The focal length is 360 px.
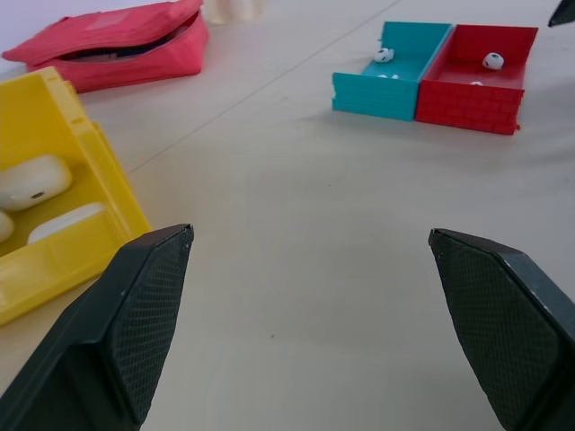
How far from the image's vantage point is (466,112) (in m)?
0.286

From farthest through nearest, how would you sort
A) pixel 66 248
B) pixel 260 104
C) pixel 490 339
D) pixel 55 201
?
pixel 260 104 > pixel 55 201 > pixel 66 248 > pixel 490 339

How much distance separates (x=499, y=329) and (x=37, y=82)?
33.7 cm

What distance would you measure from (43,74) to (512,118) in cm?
36.5

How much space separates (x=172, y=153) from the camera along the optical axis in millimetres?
332

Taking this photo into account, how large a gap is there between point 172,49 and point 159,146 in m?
0.176

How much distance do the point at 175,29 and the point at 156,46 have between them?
3.7 cm

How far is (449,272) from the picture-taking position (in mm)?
90

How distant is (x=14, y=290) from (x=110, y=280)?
17.2 centimetres

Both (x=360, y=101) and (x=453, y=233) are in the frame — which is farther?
(x=360, y=101)

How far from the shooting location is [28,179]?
10.49 inches

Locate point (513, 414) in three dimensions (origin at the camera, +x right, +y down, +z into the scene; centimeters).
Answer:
(4.1, 3.6, 6.4)

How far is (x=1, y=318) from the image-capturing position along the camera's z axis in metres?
0.191

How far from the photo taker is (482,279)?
7.6 cm

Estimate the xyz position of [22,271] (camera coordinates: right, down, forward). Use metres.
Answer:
(-0.143, 0.029, 0.190)

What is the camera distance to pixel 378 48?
1.490ft

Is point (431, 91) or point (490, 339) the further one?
point (431, 91)

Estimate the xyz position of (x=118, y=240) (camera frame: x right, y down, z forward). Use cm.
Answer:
(-9.8, 1.3, 20.4)

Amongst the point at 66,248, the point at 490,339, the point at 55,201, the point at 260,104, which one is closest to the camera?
the point at 490,339

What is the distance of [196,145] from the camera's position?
1.112ft

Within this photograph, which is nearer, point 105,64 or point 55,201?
point 55,201

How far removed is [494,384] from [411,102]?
27.9 cm

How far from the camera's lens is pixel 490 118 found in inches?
11.02
